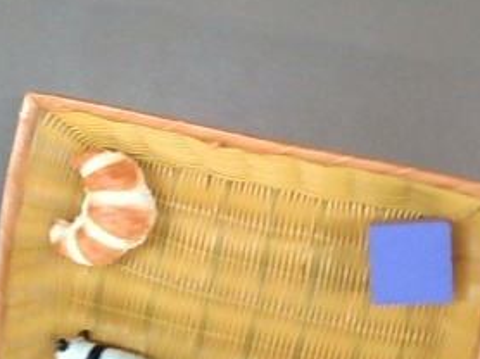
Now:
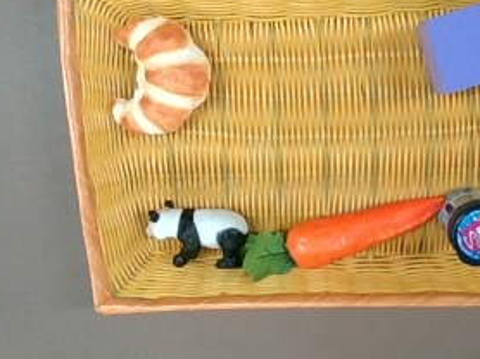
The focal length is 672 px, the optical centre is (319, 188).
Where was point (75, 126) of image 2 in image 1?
[3, 241]
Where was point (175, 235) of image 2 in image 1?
out of view
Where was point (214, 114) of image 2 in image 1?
[152, 256]
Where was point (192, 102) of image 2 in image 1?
[126, 244]
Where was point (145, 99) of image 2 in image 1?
[82, 230]
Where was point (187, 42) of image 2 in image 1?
[137, 184]
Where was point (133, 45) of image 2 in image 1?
[85, 175]
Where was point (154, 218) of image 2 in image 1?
[62, 347]
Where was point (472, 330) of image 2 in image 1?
out of view
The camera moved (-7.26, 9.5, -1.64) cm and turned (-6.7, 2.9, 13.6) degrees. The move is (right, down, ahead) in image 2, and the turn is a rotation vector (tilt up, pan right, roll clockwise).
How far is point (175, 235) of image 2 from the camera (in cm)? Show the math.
In image 1: out of view, so can't triangulate
Depth ≈ 59.2 cm
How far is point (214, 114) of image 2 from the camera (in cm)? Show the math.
In image 1: (152, 256)
Lens distortion: small
Without the rotation = (152, 256) rotated by (6.7, -2.9, -13.6) degrees = (129, 220)
Shift in y = 220 − 114 = 106 px
Pixels from centre = 220 − 188 = 32 px
Depth = (focal length × move down − pixels from centre × move ahead) ÷ shift = (672 × 9.5 − 32 × (-1.64)) ÷ 106 = (6384 − (-52.48)) ÷ 106 = 6436.48 ÷ 106 = 60.7 cm
